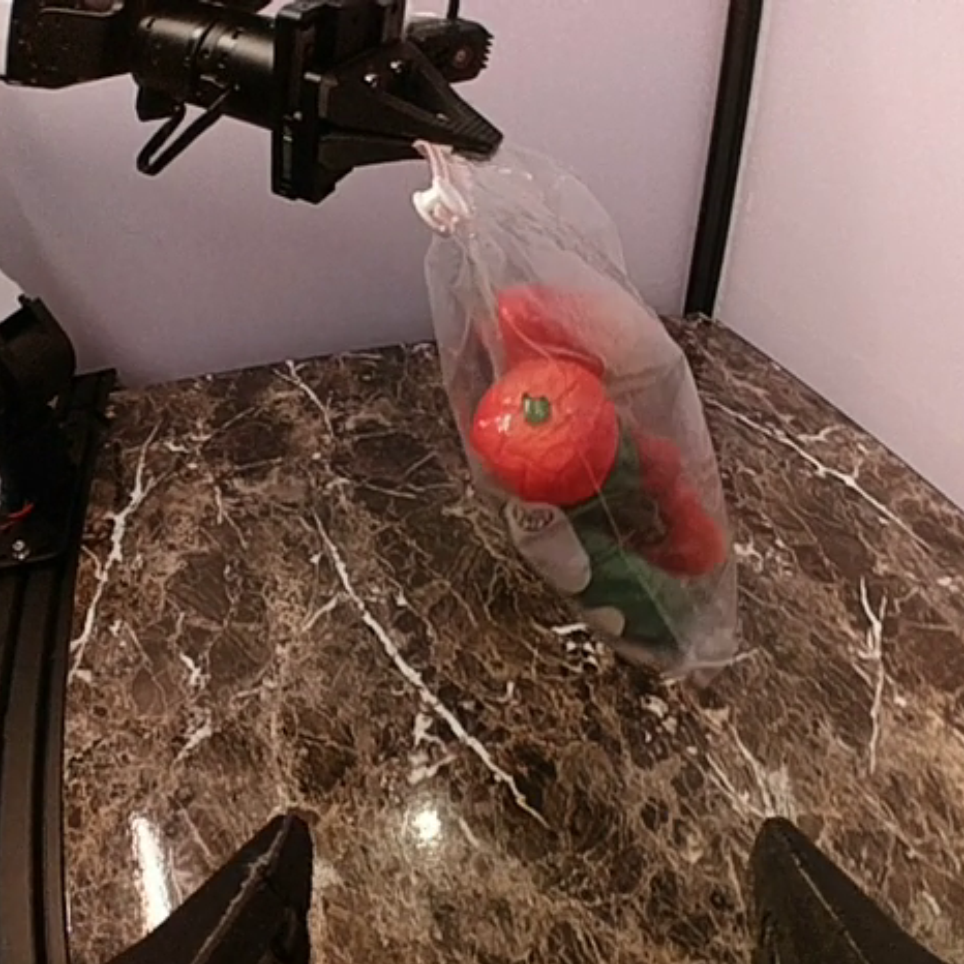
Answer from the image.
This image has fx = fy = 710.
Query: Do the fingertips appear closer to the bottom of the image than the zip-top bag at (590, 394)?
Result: Yes.
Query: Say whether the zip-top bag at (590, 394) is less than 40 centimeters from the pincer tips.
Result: Yes.
